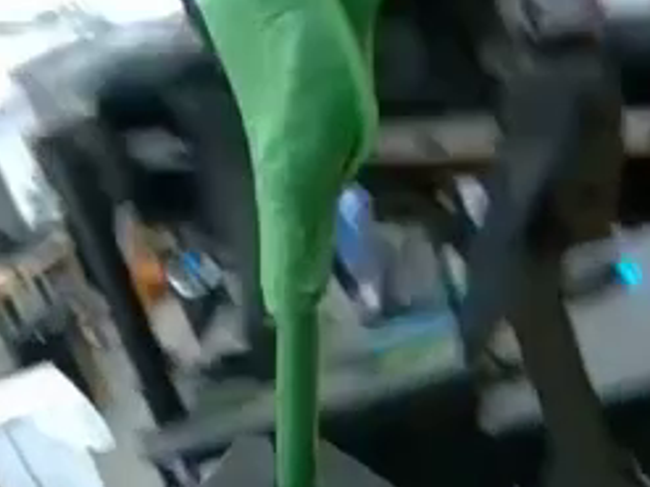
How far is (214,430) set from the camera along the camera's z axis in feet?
3.510

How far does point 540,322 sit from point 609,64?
0.420m

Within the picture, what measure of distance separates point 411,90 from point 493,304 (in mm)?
75

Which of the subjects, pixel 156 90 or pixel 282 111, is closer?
pixel 282 111

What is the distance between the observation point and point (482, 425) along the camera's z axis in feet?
3.342

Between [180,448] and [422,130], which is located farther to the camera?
[180,448]

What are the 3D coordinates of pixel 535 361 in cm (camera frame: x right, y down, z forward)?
(14.8, 8.7, 63.4)

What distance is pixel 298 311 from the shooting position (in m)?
0.088

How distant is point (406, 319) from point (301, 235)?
1086 millimetres

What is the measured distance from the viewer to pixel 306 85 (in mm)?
83

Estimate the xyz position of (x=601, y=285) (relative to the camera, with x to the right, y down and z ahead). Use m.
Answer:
(0.385, 0.064, 1.274)

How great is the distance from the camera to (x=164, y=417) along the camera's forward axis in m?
1.131

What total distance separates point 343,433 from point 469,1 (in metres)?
0.840

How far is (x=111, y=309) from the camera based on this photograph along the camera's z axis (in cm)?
110.7

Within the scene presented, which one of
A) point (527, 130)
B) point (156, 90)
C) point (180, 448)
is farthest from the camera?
point (180, 448)

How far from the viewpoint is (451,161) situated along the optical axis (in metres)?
0.259

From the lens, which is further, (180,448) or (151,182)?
(180,448)

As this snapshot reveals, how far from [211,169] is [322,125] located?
0.166m

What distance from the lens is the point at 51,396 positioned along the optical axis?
10.178ft

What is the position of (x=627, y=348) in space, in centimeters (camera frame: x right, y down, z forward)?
(35.3, 12.8, 105.9)

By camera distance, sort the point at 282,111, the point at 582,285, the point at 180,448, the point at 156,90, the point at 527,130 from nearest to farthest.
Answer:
the point at 282,111 → the point at 527,130 → the point at 156,90 → the point at 180,448 → the point at 582,285

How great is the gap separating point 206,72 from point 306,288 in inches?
6.62

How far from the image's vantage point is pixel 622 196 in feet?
0.808
